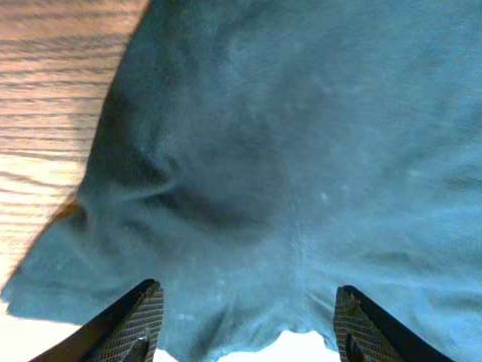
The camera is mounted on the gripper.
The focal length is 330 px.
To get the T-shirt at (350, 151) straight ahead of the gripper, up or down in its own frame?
up
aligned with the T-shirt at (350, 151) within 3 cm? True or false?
false
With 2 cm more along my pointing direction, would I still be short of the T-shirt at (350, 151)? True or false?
true
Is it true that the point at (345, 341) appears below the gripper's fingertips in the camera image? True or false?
true
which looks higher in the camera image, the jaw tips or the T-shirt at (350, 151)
the T-shirt at (350, 151)
